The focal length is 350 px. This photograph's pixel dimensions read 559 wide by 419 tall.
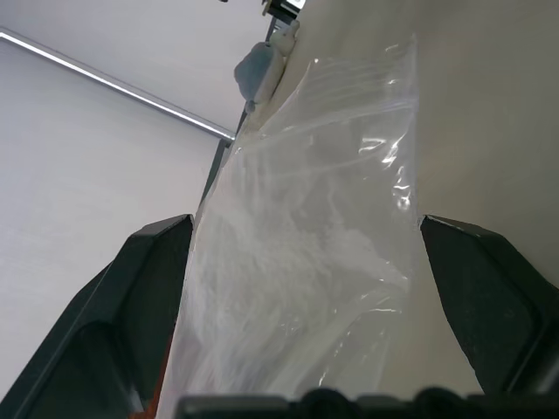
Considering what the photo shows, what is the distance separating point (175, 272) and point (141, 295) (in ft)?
0.064

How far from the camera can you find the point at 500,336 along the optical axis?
68 millimetres

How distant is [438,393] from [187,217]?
0.076 metres

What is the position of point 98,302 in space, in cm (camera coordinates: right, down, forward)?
(-3.3, 1.7, 6.1)

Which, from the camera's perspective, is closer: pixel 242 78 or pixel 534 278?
pixel 534 278

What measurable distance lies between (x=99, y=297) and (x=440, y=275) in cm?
8.1

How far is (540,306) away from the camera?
61 mm

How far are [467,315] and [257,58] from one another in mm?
511

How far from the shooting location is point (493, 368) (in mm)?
70

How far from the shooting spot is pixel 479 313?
7.4cm

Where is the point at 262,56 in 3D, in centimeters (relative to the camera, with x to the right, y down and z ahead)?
(-2.5, -23.0, 51.0)

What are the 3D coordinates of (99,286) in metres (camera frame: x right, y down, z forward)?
(-0.034, 0.015, 0.064)

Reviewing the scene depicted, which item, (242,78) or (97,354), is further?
(242,78)

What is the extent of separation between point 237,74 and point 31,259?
73.3cm

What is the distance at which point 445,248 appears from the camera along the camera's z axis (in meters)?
0.089

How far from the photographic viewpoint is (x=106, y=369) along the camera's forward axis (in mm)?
61

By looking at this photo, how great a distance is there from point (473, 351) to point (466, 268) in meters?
0.019

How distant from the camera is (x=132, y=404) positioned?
0.067 m

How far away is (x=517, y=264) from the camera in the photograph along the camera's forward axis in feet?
0.229

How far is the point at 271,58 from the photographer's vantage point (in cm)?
50.6
